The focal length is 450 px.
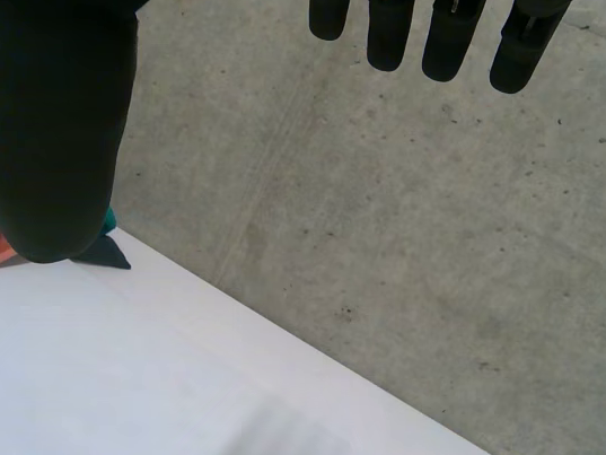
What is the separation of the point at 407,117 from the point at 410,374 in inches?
14.64

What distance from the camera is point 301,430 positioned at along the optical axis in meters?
0.48

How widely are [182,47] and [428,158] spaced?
43.6cm

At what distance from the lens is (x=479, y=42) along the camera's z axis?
590 mm

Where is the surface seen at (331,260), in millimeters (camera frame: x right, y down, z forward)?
(43, 49, 676)

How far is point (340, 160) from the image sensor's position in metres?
0.66

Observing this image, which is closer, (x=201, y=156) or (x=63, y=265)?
(x=63, y=265)

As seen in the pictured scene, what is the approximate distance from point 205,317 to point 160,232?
0.693 feet

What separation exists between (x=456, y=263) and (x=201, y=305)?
0.37 m

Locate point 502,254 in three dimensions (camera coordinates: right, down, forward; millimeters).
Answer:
(273, 37, 604)

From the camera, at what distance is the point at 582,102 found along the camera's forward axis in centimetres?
56.0

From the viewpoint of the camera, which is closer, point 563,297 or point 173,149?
point 563,297

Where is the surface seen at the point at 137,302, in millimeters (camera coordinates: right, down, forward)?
(-213, 95, 576)

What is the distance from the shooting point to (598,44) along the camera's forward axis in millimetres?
550

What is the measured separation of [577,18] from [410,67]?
8.52 inches

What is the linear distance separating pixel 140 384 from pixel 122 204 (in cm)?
42.4

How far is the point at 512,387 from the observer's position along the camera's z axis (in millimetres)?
615

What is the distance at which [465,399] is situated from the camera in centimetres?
63.5

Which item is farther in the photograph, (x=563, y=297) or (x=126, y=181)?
(x=126, y=181)

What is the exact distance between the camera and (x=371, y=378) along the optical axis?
0.67 m

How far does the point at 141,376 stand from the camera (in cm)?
44.6
